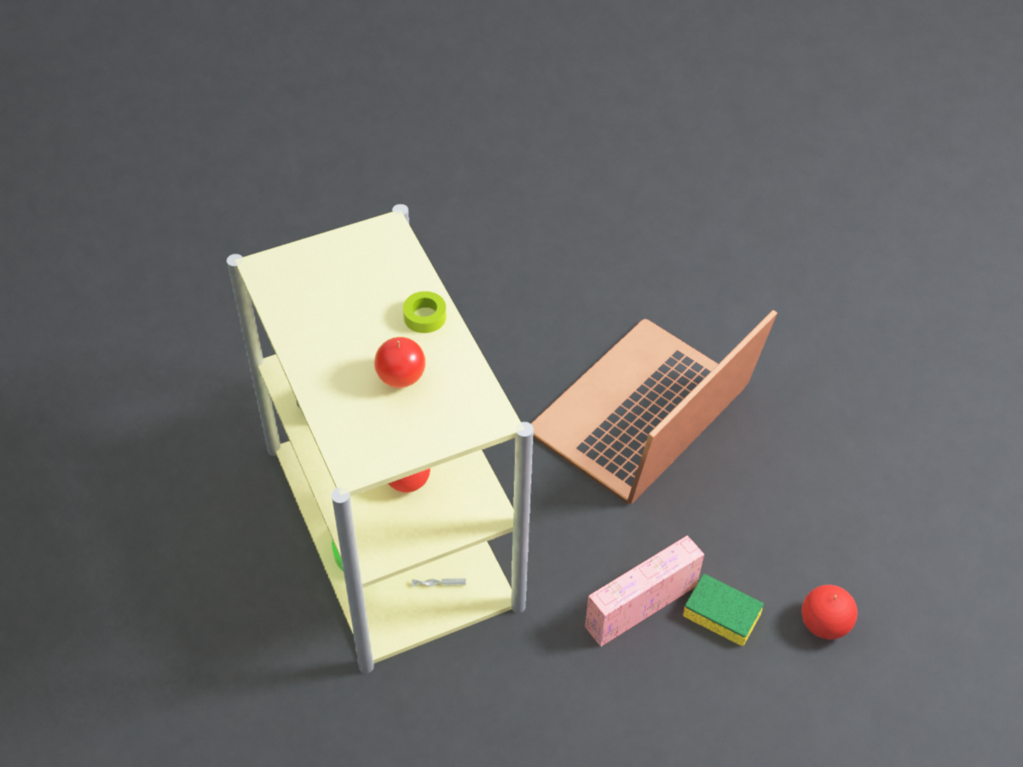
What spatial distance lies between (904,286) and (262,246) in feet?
3.65

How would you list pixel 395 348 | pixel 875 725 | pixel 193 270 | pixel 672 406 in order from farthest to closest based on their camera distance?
1. pixel 193 270
2. pixel 672 406
3. pixel 875 725
4. pixel 395 348

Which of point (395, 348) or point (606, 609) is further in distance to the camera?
point (606, 609)

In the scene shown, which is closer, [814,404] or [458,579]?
[458,579]

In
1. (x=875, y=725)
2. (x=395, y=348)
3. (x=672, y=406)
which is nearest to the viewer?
(x=395, y=348)

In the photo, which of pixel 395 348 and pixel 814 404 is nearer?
pixel 395 348

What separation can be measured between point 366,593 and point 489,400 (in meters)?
0.46

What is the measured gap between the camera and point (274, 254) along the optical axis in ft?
5.97

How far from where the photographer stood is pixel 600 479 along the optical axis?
2109mm

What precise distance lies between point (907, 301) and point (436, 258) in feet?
2.65

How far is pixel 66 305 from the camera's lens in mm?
2327

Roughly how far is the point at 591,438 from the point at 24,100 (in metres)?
1.32

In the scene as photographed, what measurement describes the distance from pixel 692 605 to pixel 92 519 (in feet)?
2.93

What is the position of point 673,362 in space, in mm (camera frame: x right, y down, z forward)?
(262, -34, 2252)

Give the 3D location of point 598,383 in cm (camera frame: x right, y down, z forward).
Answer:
(13.9, -0.1, 222.5)

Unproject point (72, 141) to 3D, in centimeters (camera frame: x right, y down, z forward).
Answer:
(-81.5, -44.9, 257.6)

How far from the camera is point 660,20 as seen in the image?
111.15 inches

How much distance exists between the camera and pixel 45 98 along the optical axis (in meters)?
2.65

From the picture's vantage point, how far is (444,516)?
181.8 centimetres

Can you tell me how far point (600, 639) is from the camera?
1.93m

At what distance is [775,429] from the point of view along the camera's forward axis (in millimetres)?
2187

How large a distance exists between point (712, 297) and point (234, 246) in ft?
2.73

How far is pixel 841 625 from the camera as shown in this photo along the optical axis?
1913 millimetres
